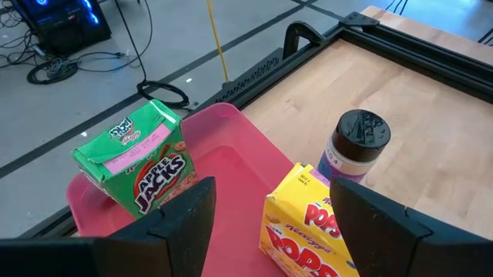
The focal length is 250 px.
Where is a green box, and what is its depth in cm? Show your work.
Location: (134, 161)
Edge pixels: (101, 188), (182, 136)
Size in pixels = sqrt((182 - 101)**2 + (188 - 136)**2) = 96 px
Real size ~ 7.2 cm
Depth = focal length * real size / size in pixels = 250 * 7.2 / 96 = 18.8 cm
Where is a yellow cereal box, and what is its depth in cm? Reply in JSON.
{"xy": [302, 242], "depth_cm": 17.0}
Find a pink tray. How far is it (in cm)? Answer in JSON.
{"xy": [235, 155], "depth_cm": 32.3}
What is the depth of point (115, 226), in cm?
26.7
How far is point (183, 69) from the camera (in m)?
1.808
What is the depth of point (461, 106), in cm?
38.5
